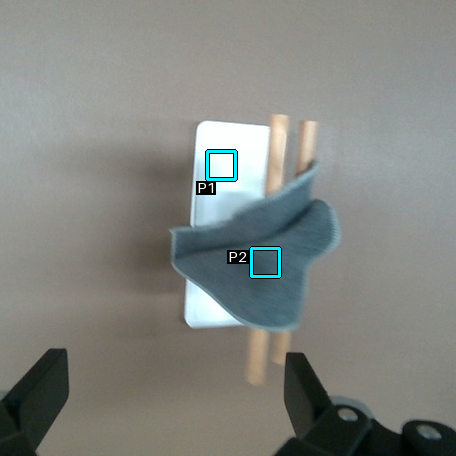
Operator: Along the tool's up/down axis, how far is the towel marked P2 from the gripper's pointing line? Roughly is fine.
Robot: 23 millimetres up
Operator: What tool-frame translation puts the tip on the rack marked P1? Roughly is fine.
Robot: 34 millimetres right, 114 millimetres up, 262 millimetres forward
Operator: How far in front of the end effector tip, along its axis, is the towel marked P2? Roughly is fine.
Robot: ~152 millimetres
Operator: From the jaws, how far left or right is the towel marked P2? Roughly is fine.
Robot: 65 millimetres right
